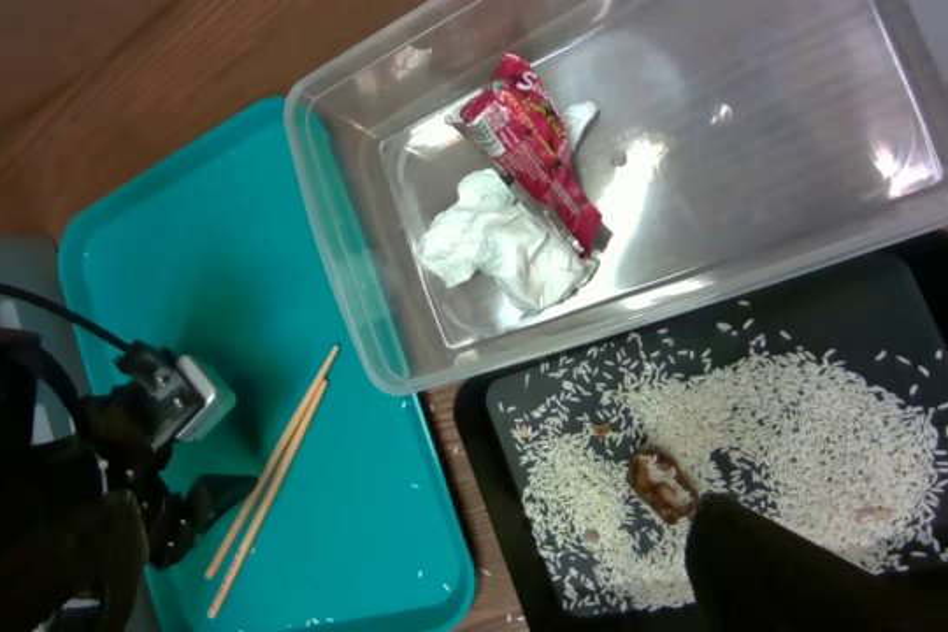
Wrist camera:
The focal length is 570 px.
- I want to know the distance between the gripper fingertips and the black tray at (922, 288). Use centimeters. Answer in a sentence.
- The gap is 33.6cm.
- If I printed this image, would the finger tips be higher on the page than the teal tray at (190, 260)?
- No.
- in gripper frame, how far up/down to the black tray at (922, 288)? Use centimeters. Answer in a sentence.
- It's 3.9cm down.
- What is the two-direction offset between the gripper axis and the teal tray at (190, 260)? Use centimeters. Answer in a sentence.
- It's 19.1cm left and 8.8cm down.
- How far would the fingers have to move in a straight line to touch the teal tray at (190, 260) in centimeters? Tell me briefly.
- 43.8cm in a straight line.
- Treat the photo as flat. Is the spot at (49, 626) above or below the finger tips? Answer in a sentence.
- In the photo, the spot at (49, 626) is below the finger tips.
